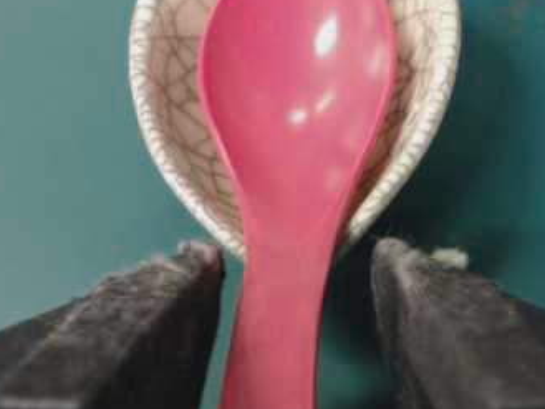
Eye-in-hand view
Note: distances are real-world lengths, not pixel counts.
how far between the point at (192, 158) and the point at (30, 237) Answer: Approx. 0.042m.
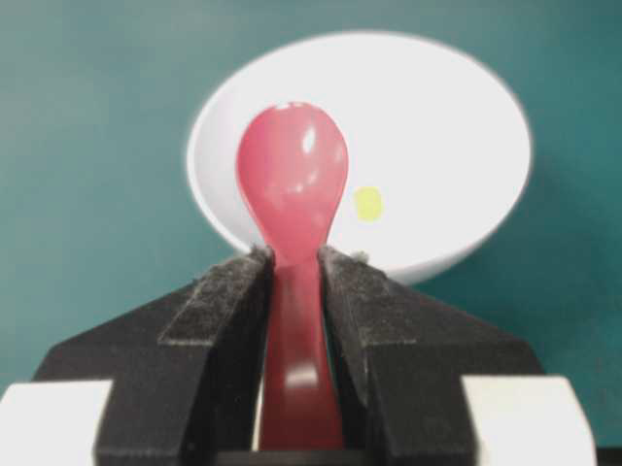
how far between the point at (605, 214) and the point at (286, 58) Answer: Approx. 0.187m.
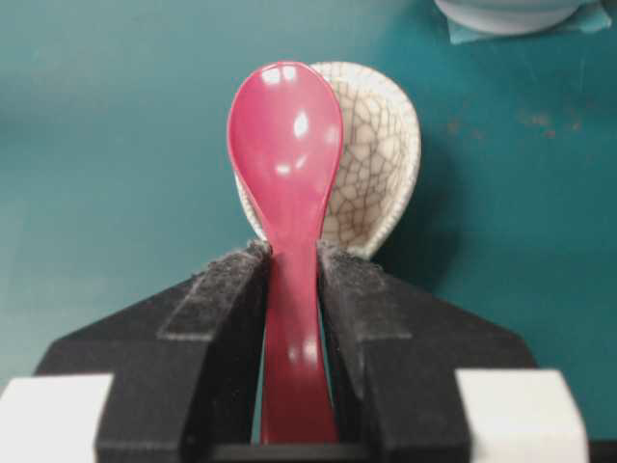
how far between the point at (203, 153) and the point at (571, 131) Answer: Approx. 0.141m.
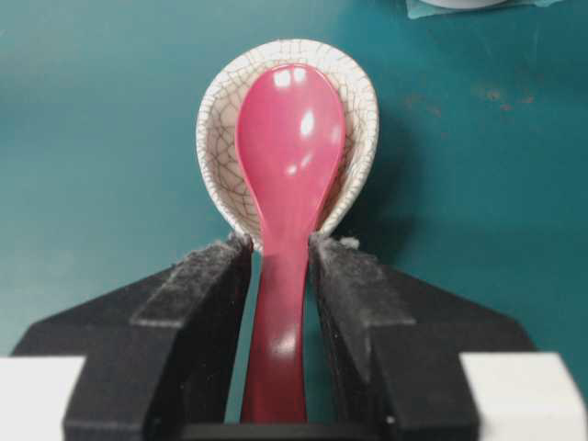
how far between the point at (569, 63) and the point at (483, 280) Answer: Approx. 0.104m.
